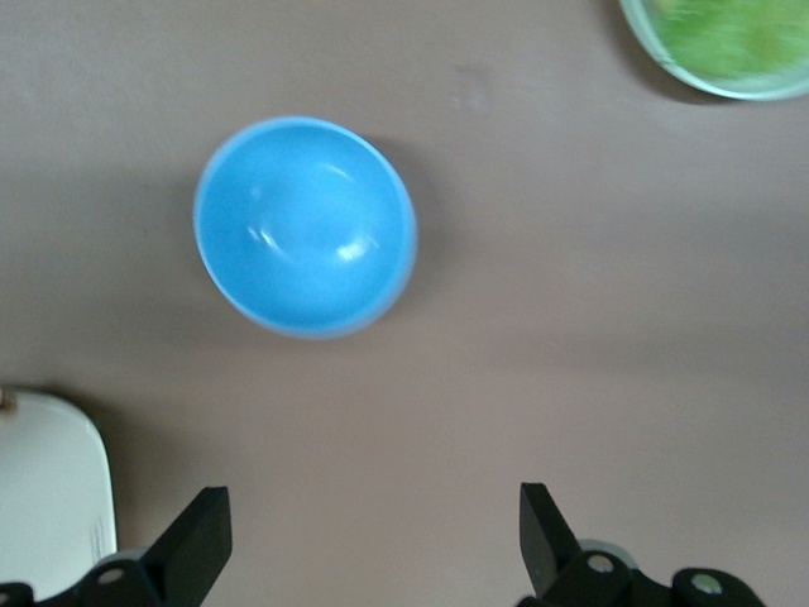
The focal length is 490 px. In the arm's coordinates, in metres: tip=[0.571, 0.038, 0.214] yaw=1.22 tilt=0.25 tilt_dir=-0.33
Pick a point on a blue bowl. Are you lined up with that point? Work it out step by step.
Blue bowl: pixel (305, 220)
Where the gripper would land: (391, 294)
Gap right in the image ≈ -0.059 m
Gap up in the image ≈ 0.059 m
Image right, in the arm's axes = (cos(yaw), sin(yaw)) = (cos(1.22), sin(1.22)) = (0.344, 0.939)
Image up, in the arm's axes = (-sin(yaw), cos(yaw)) = (-0.939, 0.344)
Move = gap right × image right + gap up × image up = -0.059 × (0.344, 0.939) + 0.059 × (-0.939, 0.344) = (-0.076, -0.035) m
New position = tip + move = (0.571, 0.038) + (-0.076, -0.035) = (0.495, 0.003) m
Distance to move = √((-0.076)² + (-0.035)²) = 0.084 m
Lined up (within 0.02 m)? 0.084 ≥ 0.02, so no
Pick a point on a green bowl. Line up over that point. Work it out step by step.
Green bowl: pixel (785, 82)
Where the gripper would land: (391, 294)
Gap right in the image ≈ 0.253 m
Gap up in the image ≈ 0.141 m
Image right, in the arm's axes = (cos(yaw), sin(yaw)) = (cos(1.22), sin(1.22)) = (0.344, 0.939)
Image up, in the arm's axes = (-sin(yaw), cos(yaw)) = (-0.939, 0.344)
Move = gap right × image right + gap up × image up = 0.253 × (0.344, 0.939) + 0.141 × (-0.939, 0.344) = (-0.045, 0.286) m
New position = tip + move = (0.571, 0.038) + (-0.045, 0.286) = (0.526, 0.324) m
Distance to move = √((-0.045)² + 0.286²) = 0.290 m
Lined up before moving (within 0.02 m)? 0.290 ≥ 0.02, so no
